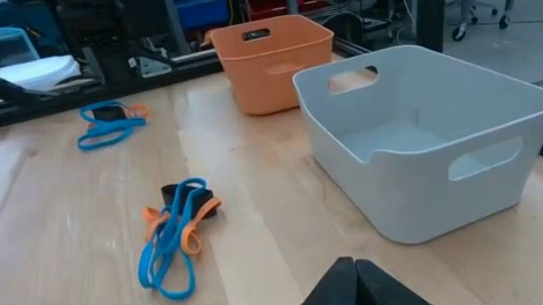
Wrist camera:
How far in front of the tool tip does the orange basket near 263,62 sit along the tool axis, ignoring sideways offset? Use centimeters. Close to 37.5 cm.
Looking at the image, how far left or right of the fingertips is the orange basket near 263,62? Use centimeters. My estimate is 7.8 cm left.
